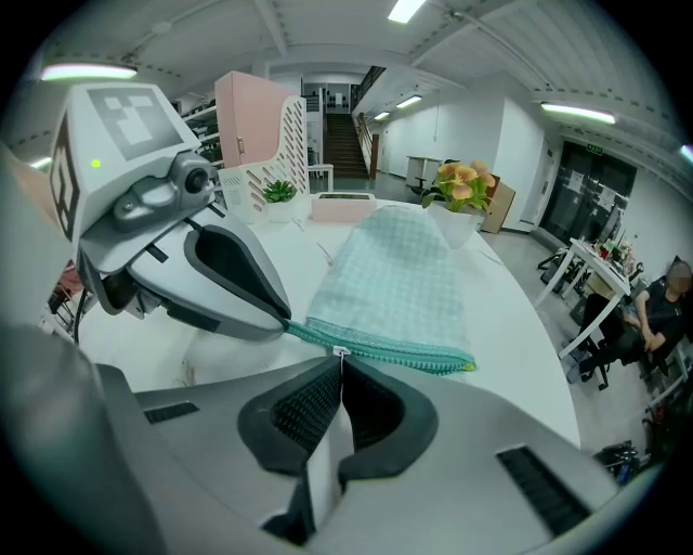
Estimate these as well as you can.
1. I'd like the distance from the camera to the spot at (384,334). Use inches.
4.3 inches
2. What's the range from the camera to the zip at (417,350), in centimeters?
10.2 centimeters
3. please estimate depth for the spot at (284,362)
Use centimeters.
11.4 centimeters
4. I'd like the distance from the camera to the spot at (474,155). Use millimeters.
1996 millimeters
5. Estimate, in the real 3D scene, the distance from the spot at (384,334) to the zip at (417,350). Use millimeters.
26 millimeters
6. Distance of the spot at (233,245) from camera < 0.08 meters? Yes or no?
no
